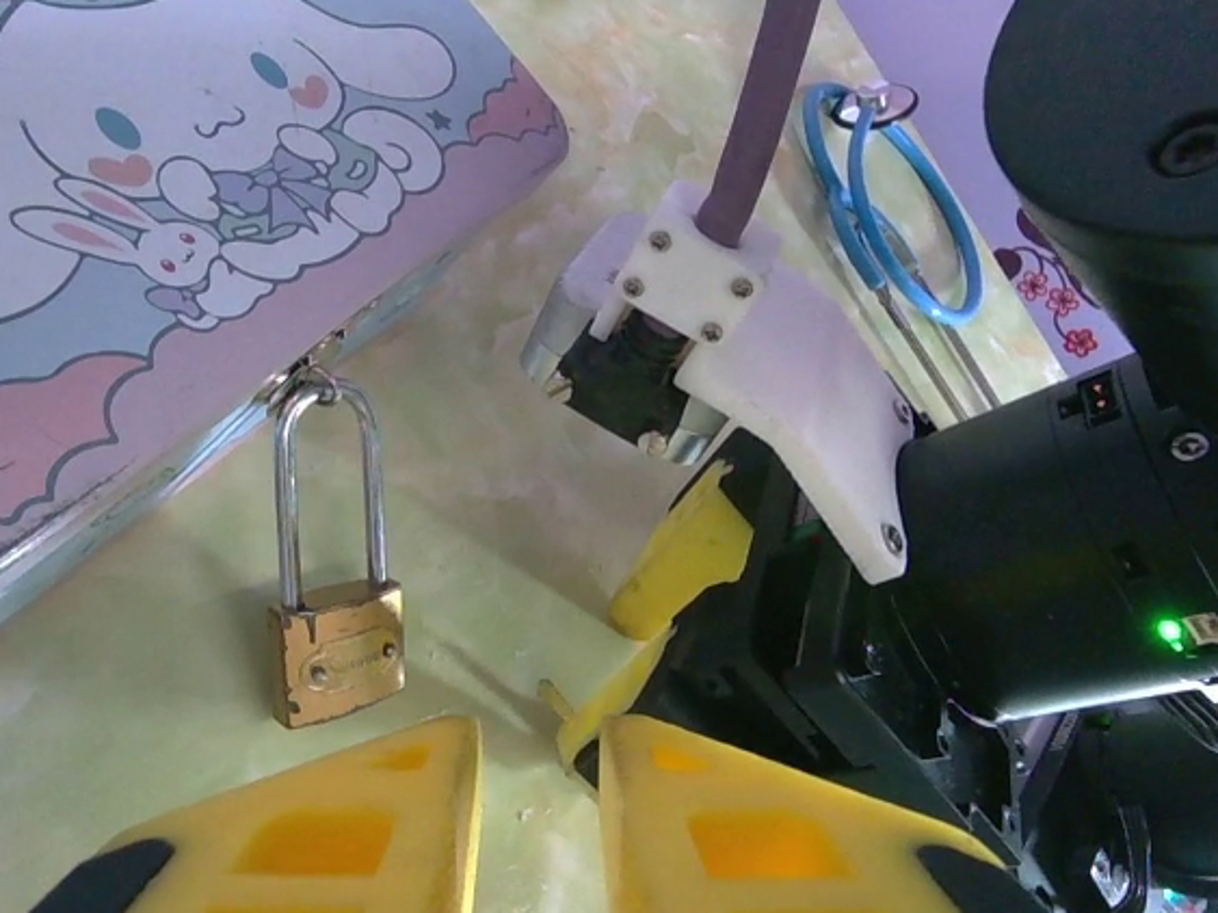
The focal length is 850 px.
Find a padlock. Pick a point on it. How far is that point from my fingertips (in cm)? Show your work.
Where the fingertips would meet: at (539, 704), depth: about 9.5 cm
Padlock: at (340, 634), depth: about 18.1 cm
Forward = object depth - fingertip depth = 18.1 - 9.5 = 8.6 cm
Right of the fingertips: about -4.2 cm
Down from the fingertips: about 1.2 cm
Distance = sqrt(forward^2 + right^2 + down^2) = sqrt(8.6^2 + (-4.2)^2 + 1.2^2) = 9.6 cm
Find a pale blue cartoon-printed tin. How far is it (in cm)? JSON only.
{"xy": [148, 152], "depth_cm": 13.8}
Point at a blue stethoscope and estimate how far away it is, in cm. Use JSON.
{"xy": [879, 254], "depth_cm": 42.0}
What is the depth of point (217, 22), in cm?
15.7
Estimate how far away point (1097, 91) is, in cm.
8.7
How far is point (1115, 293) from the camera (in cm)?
8.9
